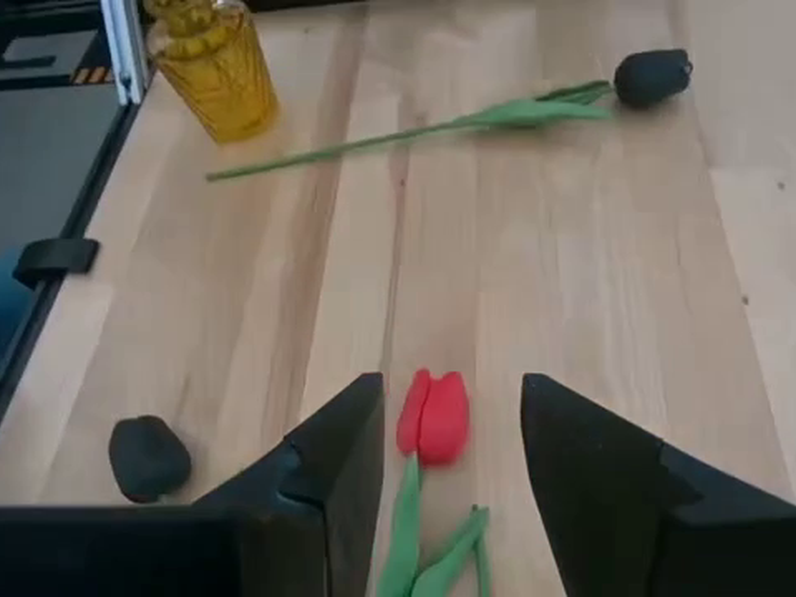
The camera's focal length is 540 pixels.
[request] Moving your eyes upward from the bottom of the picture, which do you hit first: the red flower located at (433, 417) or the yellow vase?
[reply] The red flower.
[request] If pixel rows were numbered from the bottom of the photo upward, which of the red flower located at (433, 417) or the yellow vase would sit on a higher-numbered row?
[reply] The yellow vase.
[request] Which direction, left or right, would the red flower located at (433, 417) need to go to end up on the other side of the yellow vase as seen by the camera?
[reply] Left.
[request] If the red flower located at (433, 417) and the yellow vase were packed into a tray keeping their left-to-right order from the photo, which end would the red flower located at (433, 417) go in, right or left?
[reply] Right.
